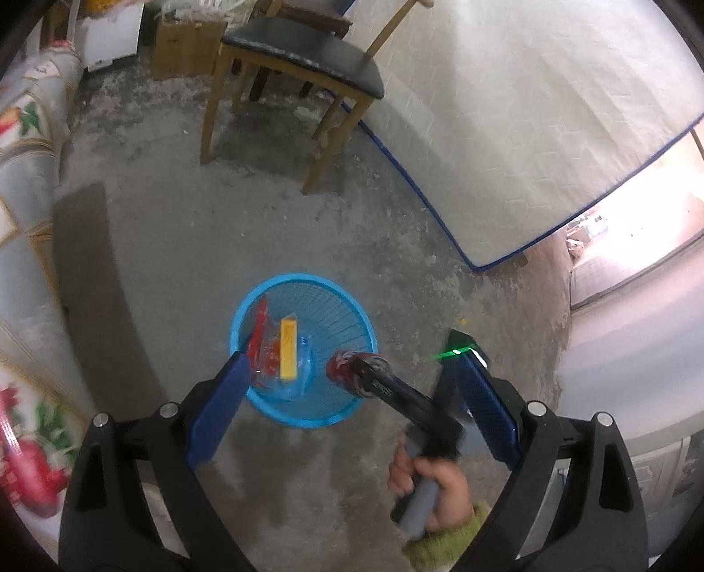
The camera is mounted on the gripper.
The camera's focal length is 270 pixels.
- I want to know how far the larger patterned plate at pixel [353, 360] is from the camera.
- larger patterned plate not visible
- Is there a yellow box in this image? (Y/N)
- Y
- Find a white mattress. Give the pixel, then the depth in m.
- [530, 131], 0.730 meters
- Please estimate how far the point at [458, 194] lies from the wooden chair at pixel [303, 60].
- 0.825 meters
